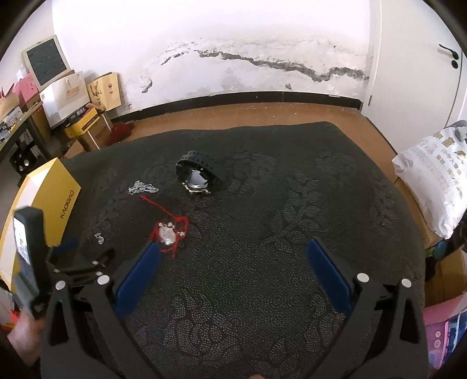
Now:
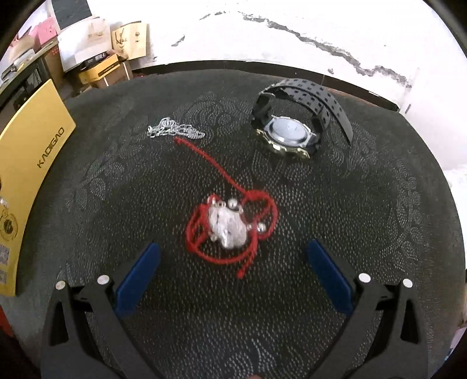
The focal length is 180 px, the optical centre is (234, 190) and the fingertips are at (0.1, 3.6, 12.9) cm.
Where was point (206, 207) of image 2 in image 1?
[158, 228]
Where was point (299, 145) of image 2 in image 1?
[203, 187]
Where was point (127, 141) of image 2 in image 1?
[118, 198]
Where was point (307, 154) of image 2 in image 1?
[208, 191]
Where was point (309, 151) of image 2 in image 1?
[208, 189]
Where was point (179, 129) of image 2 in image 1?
[145, 187]
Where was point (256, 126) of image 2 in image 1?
[181, 180]
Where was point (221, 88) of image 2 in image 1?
[168, 152]
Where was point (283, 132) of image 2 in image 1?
[195, 181]
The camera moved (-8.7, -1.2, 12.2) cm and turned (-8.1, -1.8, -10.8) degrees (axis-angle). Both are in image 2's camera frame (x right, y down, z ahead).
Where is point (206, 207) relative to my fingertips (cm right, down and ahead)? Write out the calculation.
Same point in image 1: (158, 228)
Lens distortion: too large to triangulate
Estimated depth ~ 12.0 cm
Right of the camera = (x - centre x) * depth / focal length = (206 - 234) * 12.0 / 180 = -1.9 cm
Down from the camera = (y - centre y) * depth / focal length = (207 - 190) * 12.0 / 180 = 1.1 cm
Offset = (right, down, depth) - fingertips = (-1.9, 1.1, 12.0) - (0.1, 3.6, 12.9) = (-2.0, -2.5, -0.9) cm
Would the fingertips close on that exact spot? no
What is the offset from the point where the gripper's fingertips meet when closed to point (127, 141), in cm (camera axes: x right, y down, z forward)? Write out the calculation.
Same point in image 1: (118, 198)
Lens distortion: too large to triangulate
Estimated depth ~ 16.7 cm
Right of the camera ~ -11.8 cm
Down from the camera ~ -5.4 cm
Offset = (right, down, depth) - fingertips = (-11.8, -5.4, 16.7) - (0.1, 3.6, 12.9) = (-11.9, -9.0, 3.8) cm
Would the fingertips close on that exact spot? no
